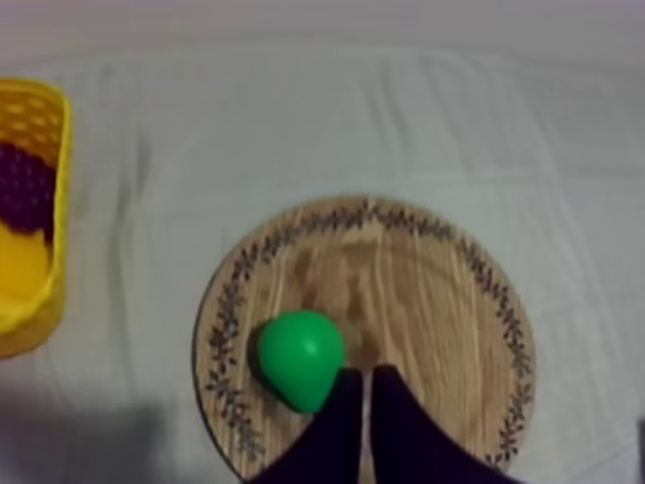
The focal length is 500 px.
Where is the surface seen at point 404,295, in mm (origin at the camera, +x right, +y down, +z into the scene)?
(77, 50, 460)

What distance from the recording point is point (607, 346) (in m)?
0.499

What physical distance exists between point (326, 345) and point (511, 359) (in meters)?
0.185

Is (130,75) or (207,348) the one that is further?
(130,75)

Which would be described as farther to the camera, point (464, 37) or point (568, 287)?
point (464, 37)

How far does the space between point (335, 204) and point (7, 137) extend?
1.131ft

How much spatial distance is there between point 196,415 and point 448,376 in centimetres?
22.7

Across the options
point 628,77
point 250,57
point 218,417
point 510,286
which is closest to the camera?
point 218,417

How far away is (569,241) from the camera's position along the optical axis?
0.549 metres

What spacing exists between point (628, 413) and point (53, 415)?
595 mm

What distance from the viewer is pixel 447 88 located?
24.63 inches

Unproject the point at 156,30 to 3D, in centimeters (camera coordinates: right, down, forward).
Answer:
(-19.8, -24.7, 52.4)

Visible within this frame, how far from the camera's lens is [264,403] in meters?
0.402

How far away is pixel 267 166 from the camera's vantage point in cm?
51.6

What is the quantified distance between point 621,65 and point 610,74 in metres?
0.027

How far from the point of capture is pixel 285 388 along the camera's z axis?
39.2 centimetres

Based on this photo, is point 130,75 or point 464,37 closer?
point 130,75

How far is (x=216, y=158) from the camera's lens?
1.669 ft

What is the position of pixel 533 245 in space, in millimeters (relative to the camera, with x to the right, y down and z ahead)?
(239, 3, 531)

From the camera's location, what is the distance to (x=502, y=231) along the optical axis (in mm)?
529

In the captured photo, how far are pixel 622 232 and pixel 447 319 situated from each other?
12.54 inches

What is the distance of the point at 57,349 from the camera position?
1.279 ft

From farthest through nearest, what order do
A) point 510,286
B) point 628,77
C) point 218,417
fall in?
point 628,77
point 510,286
point 218,417
